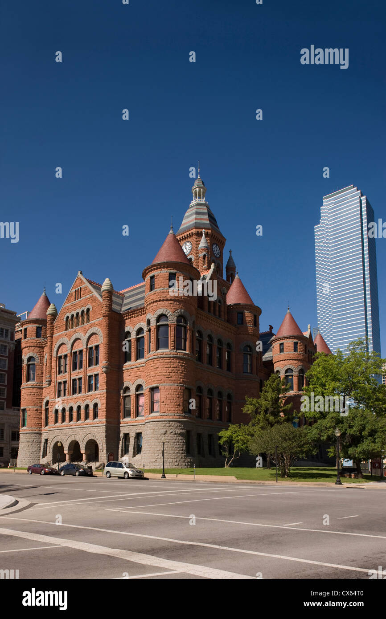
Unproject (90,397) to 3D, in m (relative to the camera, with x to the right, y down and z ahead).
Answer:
(-10.75, 9.17, 54.00)

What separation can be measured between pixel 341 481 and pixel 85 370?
29.3 m

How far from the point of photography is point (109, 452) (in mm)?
50625

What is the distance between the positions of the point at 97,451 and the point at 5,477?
12601 mm

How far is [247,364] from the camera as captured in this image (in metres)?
60.1

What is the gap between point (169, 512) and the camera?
55.2ft

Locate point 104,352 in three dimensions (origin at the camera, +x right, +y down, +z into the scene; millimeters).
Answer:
(-9081, 4438, 52688)

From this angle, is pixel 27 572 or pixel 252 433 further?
pixel 252 433

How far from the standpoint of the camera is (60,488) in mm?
27797

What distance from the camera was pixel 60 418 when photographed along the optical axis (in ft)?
191

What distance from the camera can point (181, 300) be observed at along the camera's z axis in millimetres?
48344

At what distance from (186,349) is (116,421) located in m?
11.2

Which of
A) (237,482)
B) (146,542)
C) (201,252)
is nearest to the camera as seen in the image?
(146,542)

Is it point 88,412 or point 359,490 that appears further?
point 88,412

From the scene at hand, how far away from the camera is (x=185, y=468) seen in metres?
45.2

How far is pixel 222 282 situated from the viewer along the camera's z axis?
72.0 meters

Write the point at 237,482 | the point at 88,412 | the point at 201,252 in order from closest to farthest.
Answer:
the point at 237,482
the point at 88,412
the point at 201,252

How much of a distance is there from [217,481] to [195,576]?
3028 centimetres

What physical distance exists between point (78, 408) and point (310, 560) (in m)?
49.9

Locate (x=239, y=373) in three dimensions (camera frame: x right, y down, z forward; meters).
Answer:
(5.30, 7.34, 59.22)

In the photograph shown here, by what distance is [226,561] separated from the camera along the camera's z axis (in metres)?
8.58

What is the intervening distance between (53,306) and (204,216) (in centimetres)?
2454
